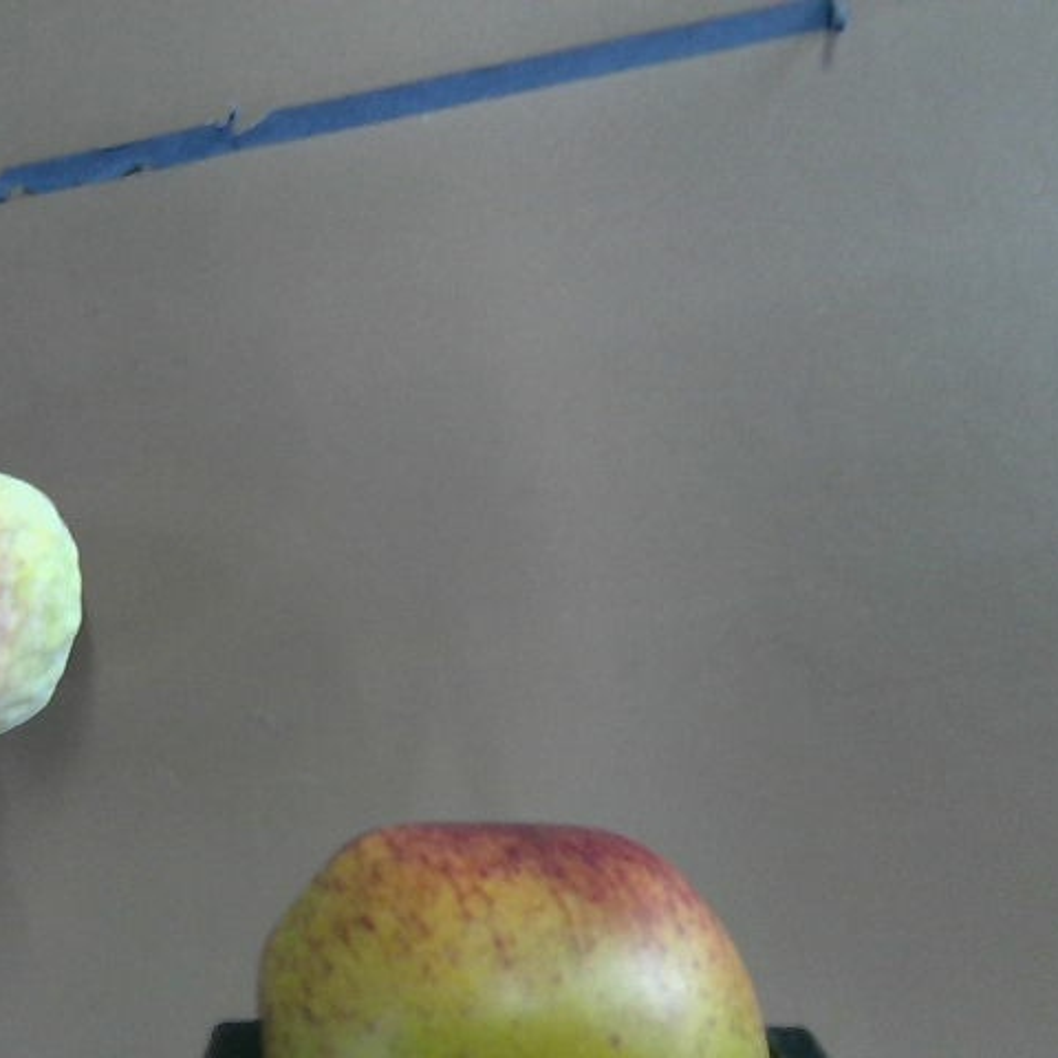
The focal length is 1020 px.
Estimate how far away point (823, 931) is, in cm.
27.7
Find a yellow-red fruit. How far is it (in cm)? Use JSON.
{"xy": [444, 937], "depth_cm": 13.3}
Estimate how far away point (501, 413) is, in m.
0.291
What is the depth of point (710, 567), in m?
0.286
